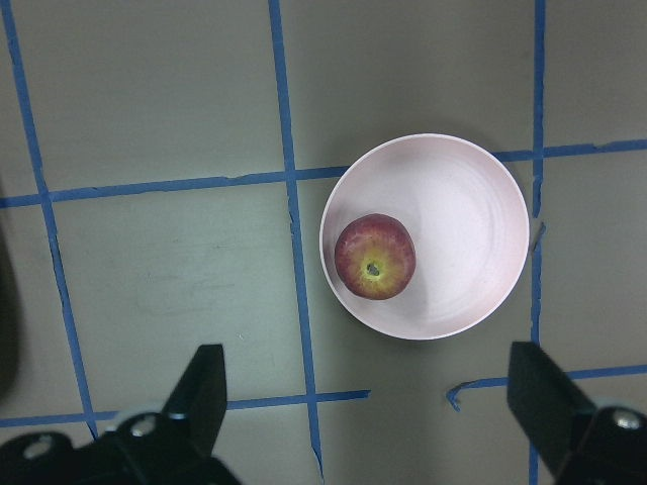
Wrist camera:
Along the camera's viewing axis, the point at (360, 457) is 52cm out.
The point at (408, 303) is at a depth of 48cm.
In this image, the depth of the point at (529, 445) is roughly 52cm.
